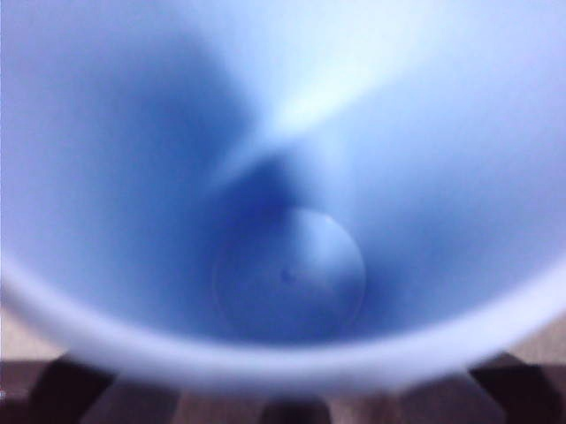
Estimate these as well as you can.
Checking: how far is the spot at pixel x=269, y=277 from my camera right now?
5.9 inches
Pick the farther one: the spot at pixel x=210, y=184 or the spot at pixel x=347, y=127.
The spot at pixel x=210, y=184
So is the spot at pixel x=187, y=310 further from the camera than 3 inches, would you say?
Yes
What depth would a depth sensor at the camera report for the spot at pixel x=164, y=230?
4.2 inches
How far into the scene is the spot at pixel x=90, y=119, counting from the camera?
2.8 inches
